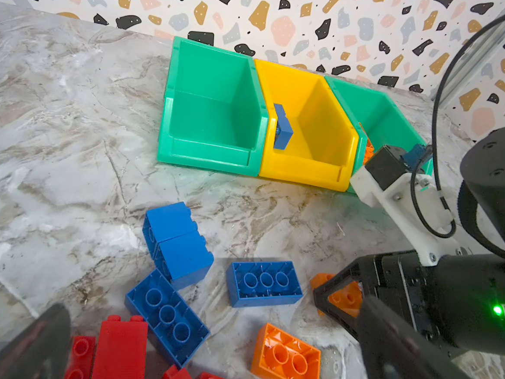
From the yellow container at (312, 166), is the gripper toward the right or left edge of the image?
Left.
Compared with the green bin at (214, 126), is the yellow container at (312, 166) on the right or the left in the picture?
Right.
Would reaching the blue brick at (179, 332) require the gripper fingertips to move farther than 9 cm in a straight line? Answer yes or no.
Yes.
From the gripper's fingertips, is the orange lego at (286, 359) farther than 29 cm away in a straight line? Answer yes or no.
No.
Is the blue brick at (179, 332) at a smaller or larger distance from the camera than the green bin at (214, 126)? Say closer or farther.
Closer.
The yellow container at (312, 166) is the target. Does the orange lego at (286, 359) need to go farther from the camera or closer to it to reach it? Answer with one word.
Farther.
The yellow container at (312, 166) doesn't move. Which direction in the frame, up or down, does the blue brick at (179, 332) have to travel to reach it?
Up.
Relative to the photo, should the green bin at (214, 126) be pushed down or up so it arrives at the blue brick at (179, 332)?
Down.
